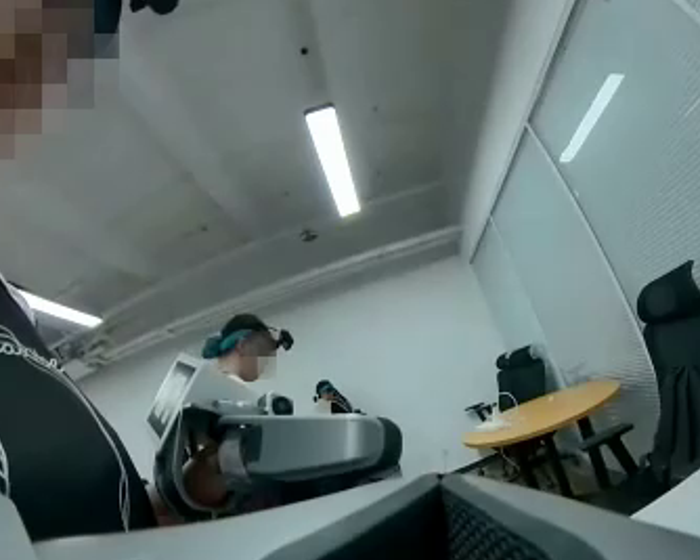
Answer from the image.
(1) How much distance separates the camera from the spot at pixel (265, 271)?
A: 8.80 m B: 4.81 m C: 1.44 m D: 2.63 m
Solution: B
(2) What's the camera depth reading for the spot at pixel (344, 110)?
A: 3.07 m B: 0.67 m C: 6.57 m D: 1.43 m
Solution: A
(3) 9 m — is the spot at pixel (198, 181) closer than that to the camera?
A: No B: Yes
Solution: B
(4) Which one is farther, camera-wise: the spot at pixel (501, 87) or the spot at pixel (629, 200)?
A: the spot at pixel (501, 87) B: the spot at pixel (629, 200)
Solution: A
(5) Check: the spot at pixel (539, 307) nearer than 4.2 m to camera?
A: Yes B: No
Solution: A
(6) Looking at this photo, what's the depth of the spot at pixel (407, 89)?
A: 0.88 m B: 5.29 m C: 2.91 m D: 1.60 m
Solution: C
